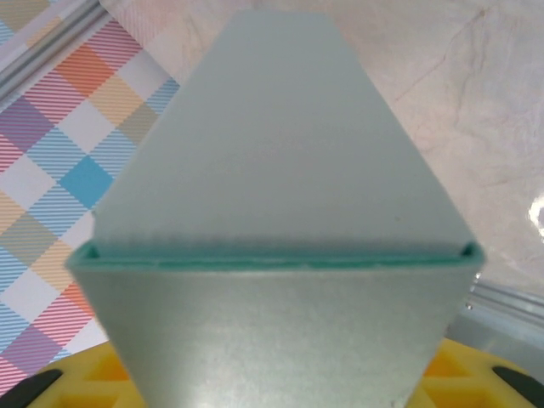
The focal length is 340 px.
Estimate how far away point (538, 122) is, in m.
0.190
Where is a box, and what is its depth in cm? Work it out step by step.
Position in the image: (280, 170)
Endpoints: (141, 144), (435, 354)
Apparent size = sqrt((435 - 141)^2 + (354 - 144)^2) = 361 px
Physical size: about 5.7 cm
Depth = focal length * physical size / apparent size = 340 * 5.7 / 361 = 5.4 cm
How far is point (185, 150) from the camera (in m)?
0.055
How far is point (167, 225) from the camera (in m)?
0.045
